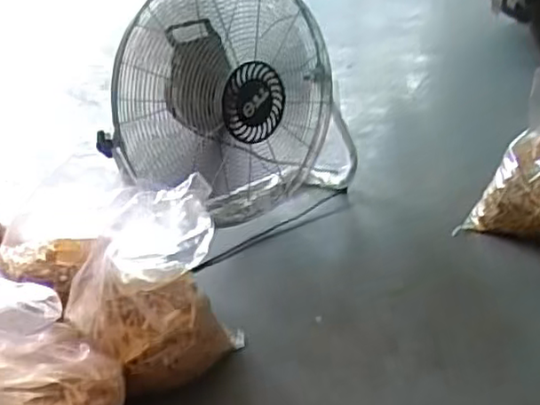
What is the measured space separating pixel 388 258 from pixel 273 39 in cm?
55.0

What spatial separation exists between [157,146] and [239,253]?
0.929ft

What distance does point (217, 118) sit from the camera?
54.44 inches

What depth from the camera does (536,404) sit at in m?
1.158

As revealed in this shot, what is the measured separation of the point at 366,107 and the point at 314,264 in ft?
2.814

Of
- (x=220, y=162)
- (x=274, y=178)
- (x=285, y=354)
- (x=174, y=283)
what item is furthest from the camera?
(x=274, y=178)

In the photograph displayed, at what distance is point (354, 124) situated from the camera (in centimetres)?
203.1

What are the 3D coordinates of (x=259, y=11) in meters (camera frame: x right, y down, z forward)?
(-0.022, -0.418, 1.488)

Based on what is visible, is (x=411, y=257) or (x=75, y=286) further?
(x=411, y=257)

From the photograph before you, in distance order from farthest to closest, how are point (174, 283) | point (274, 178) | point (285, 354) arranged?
point (274, 178) > point (285, 354) > point (174, 283)

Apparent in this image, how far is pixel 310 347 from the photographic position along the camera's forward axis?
1170 millimetres

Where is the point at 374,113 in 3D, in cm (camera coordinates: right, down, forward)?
(33.3, -28.5, 216.1)

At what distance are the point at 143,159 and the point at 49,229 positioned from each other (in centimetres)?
33.4

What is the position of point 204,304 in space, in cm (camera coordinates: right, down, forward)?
(-9.7, 15.1, 101.2)

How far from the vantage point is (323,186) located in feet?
5.333

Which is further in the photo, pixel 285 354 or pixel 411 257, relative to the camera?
pixel 411 257

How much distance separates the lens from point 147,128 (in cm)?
137.7

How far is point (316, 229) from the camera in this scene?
5.009ft

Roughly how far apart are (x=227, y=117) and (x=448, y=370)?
2.107 feet

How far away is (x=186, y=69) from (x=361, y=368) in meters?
0.677

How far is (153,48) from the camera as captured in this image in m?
1.347

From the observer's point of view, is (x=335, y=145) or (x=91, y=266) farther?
(x=335, y=145)

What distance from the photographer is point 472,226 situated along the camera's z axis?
1.448 m
